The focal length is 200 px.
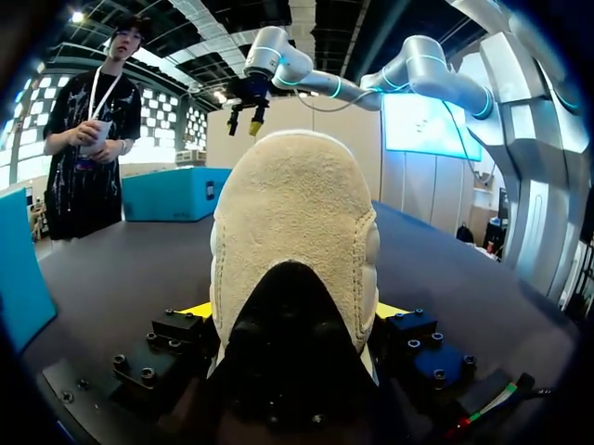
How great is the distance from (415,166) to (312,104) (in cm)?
148.4

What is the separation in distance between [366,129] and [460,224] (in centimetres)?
190.7

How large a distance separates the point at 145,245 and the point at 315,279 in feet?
1.224

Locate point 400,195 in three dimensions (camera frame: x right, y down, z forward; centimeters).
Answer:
(126.1, -38.3, 210.5)

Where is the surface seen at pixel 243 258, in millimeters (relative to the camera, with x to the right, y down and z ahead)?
(-21, 13, 78)

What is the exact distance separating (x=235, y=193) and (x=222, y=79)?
7.167m

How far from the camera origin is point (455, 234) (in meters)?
1.622

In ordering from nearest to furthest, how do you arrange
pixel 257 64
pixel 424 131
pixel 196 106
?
pixel 257 64 → pixel 424 131 → pixel 196 106

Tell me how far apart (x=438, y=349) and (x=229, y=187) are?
11.6 centimetres

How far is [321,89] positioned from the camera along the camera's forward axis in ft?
1.934

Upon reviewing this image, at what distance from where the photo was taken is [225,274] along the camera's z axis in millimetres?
78

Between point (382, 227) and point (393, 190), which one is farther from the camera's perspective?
point (393, 190)

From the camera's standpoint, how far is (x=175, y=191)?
0.437 metres

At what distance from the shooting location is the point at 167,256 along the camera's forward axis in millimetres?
261

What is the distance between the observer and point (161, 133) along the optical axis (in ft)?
16.970

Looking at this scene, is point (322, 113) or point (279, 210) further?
point (322, 113)

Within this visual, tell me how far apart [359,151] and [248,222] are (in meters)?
2.283

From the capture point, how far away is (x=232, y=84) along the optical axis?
38.9cm

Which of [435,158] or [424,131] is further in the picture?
[435,158]

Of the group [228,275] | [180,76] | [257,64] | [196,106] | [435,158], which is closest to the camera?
[228,275]

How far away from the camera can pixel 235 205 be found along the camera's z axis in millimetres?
82

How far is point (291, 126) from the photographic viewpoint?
2.173 m

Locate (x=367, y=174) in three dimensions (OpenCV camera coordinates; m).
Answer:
(0.824, -0.603, 2.106)
